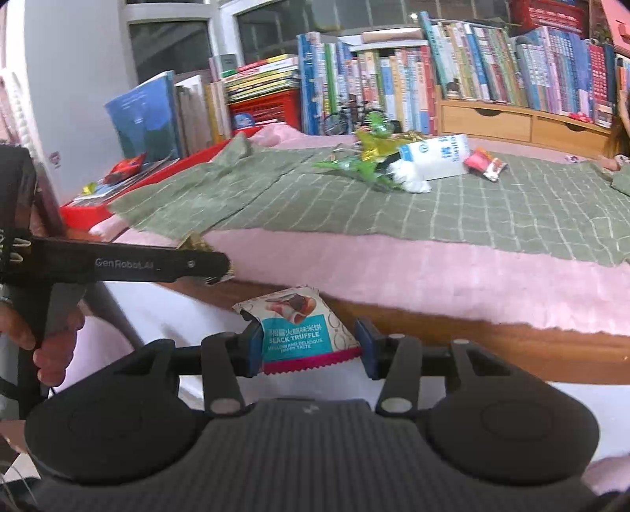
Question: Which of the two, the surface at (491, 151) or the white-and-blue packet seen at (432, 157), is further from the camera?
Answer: the surface at (491, 151)

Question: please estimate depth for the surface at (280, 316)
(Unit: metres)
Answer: 0.138 metres

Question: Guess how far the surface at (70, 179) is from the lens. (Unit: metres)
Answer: 0.513 metres

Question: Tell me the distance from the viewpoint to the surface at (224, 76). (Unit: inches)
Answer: 29.7 inches

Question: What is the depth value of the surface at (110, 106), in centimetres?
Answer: 54.2 centimetres

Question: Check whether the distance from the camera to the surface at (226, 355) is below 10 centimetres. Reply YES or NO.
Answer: YES

